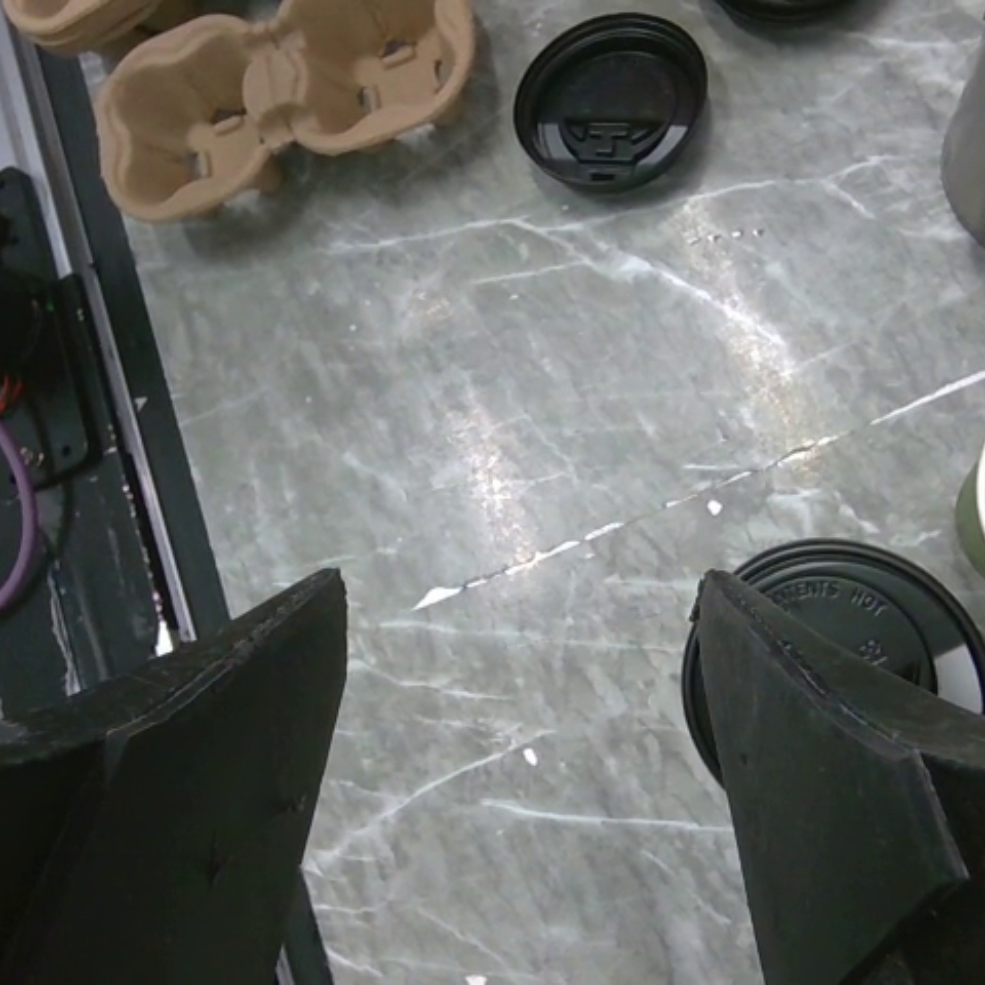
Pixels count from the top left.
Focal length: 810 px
lateral correction for the lid @ (x=610, y=97):
Right.
the brown pulp cup carrier @ (x=337, y=76) lateral position vs fingertips:
Left: 0.110 m.
